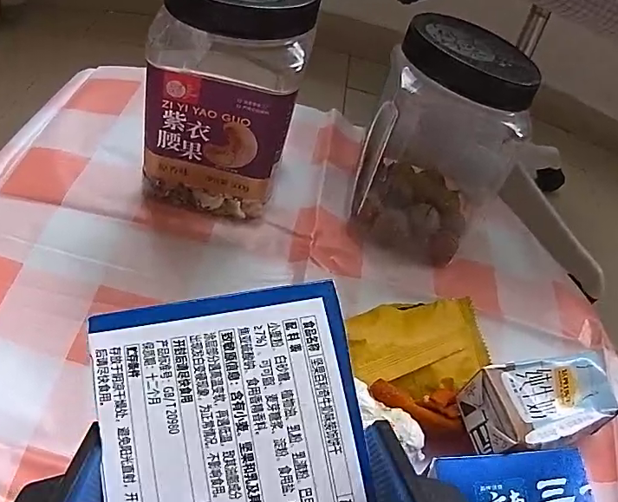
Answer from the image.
The spot at pixel (551,180) lies at roughly 1007 mm from the camera.
From the viewpoint of this photo, the spot at pixel (606,165) is 1196 mm away.
The distance from the camera to the spot at pixel (219,466) is 93 mm.
The spot at pixel (178,420) has a depth from the camera of 97 mm.
Looking through the camera, the spot at pixel (269,0) is about 273 mm away.
The distance between the camera and the spot at pixel (68,177) comes out to 375 mm.
The Euclidean distance from the spot at pixel (551,180) to the spot at pixel (606,165) measures 331 mm.
Relative to the camera, the spot at pixel (485,489) sits at a depth of 244 mm.
